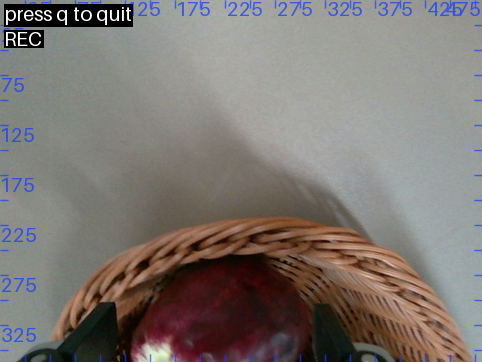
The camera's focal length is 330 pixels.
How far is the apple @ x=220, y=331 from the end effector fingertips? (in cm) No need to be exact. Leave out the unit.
1
